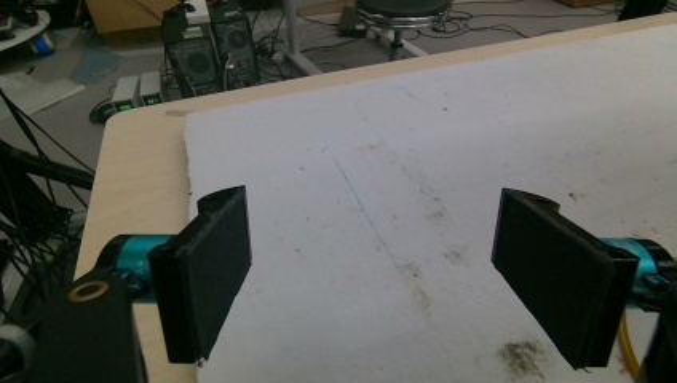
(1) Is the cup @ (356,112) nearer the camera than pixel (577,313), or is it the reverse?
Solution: not in the image
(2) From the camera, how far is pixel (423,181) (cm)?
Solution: 30.0
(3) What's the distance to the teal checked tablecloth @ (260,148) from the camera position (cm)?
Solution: not found
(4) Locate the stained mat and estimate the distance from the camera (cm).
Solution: (415,160), 32.0 centimeters
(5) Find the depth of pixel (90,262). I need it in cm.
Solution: 26.7
